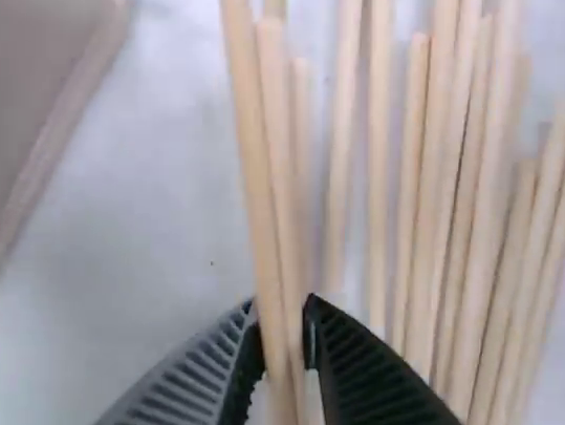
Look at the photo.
[request] distance camera the basket wall seen at x=30, y=90
A rough figure will do. Don't use digits.
[reply] one hundred thirty-five millimetres
[request] Determine whether the surface at x=0, y=249 is located at a distance greater than 90 millimetres from the camera.
[reply] yes
[request] What's the distance from my viewpoint to the surface at x=1, y=249? A rough figure will do. Don't use digits.
[reply] one hundred fifty-six millimetres
